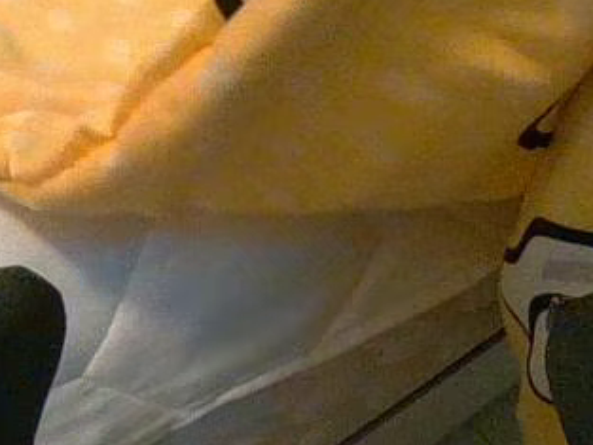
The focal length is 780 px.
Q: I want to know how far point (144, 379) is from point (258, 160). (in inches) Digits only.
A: 5.4
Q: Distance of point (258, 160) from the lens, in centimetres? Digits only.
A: 21.6
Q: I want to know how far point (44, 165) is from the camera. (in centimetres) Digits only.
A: 23.9
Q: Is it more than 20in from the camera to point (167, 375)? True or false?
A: False.
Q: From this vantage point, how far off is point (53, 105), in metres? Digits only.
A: 0.284
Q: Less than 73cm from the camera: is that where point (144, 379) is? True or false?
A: True.
